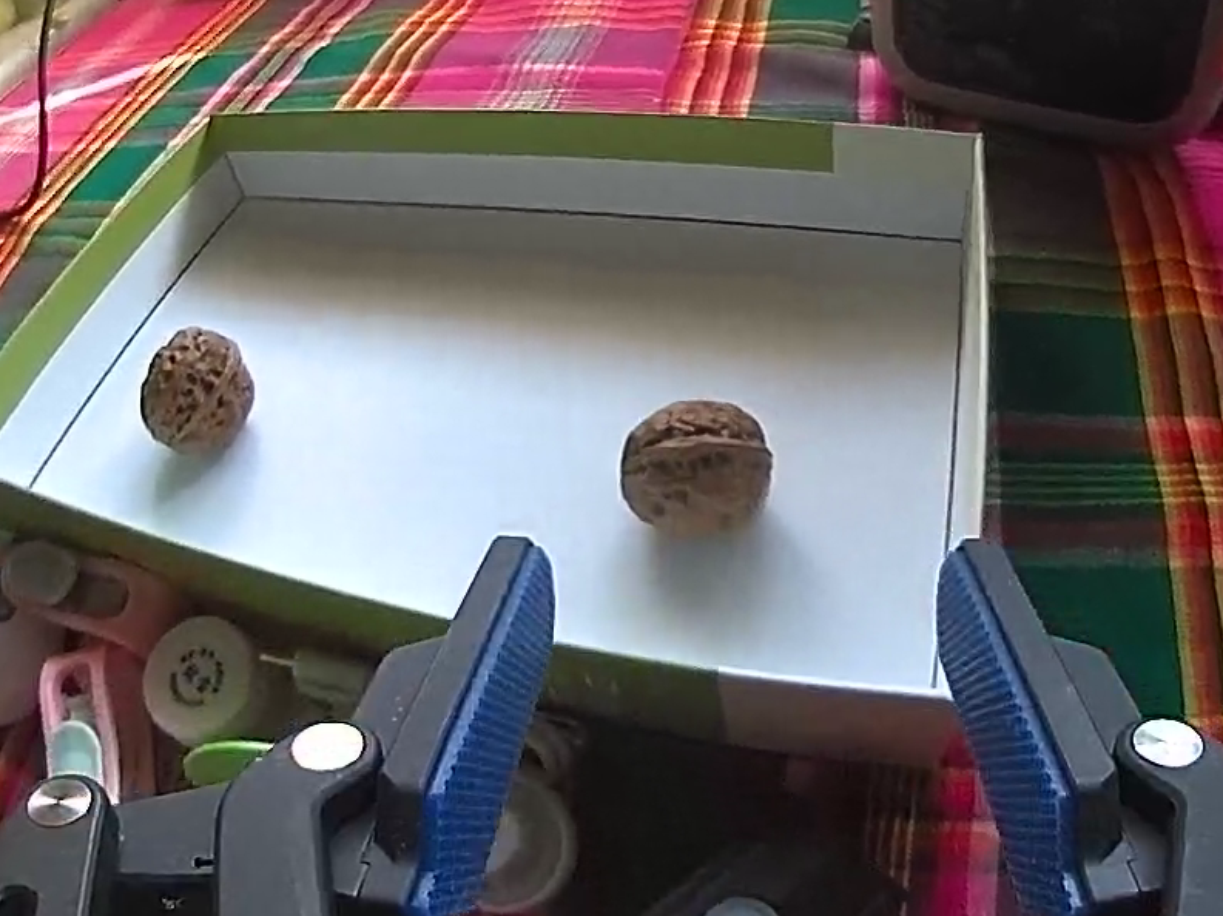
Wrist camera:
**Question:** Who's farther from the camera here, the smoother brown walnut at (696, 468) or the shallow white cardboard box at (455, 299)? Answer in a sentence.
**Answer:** Of the two, the smoother brown walnut at (696, 468) and the shallow white cardboard box at (455, 299), the farther is the shallow white cardboard box.

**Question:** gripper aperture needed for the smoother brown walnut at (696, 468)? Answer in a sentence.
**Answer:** The estimated width of the smoother brown walnut at (696, 468) is 1.1 inches.

